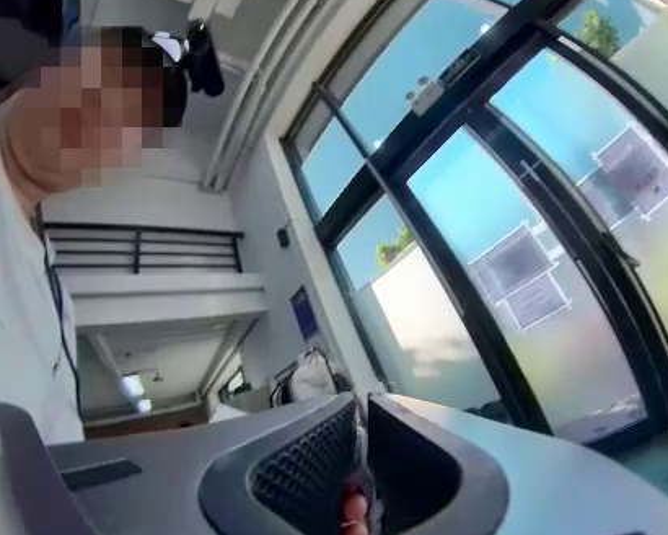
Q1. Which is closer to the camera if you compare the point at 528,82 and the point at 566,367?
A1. point at 566,367

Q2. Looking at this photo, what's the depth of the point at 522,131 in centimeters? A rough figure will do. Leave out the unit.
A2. 111

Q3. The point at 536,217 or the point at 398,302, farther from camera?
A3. point at 398,302

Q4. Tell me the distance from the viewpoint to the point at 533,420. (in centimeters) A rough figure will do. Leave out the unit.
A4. 95

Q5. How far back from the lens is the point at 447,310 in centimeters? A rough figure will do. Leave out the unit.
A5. 142

